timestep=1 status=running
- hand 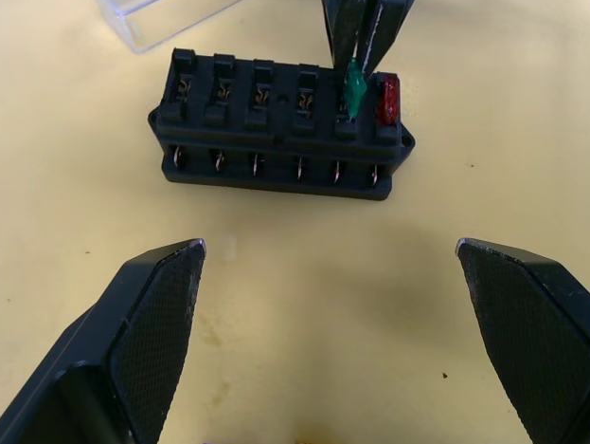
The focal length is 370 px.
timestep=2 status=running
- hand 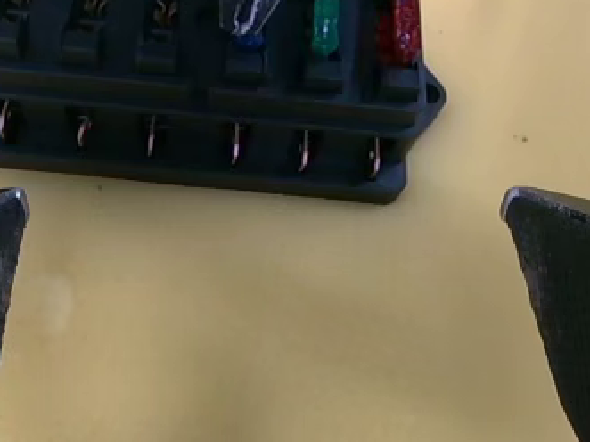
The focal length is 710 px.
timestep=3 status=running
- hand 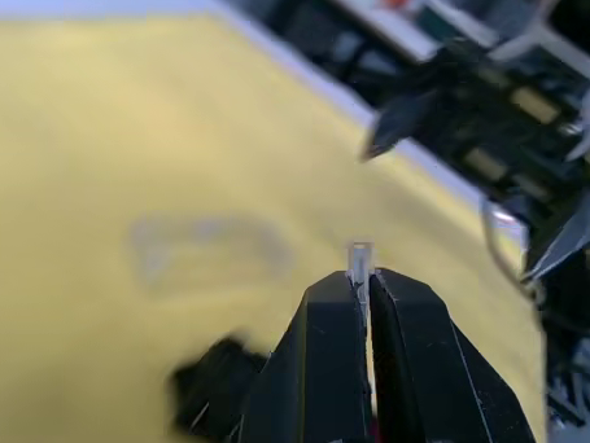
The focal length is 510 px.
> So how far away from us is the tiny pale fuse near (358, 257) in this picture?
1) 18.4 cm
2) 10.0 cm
2)
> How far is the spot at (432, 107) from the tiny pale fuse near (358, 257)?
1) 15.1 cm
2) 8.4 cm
1)
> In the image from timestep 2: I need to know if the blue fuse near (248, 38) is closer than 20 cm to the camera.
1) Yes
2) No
1)
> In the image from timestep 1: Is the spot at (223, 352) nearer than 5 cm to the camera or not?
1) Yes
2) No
2)
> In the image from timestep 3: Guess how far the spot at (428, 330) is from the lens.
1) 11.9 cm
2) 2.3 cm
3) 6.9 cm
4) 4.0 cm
3)
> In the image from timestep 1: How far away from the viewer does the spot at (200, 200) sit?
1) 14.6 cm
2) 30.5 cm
1)
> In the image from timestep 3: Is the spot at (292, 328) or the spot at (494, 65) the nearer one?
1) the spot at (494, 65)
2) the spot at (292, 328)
2)
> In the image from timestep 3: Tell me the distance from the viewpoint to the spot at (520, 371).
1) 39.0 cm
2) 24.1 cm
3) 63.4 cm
1)
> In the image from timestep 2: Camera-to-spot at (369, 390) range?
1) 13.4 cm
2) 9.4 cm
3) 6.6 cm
1)
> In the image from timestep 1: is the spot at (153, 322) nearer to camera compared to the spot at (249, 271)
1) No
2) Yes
2)
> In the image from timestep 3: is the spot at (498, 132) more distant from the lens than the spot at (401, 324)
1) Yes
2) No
1)
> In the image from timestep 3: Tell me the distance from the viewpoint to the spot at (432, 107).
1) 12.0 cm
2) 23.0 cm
2)
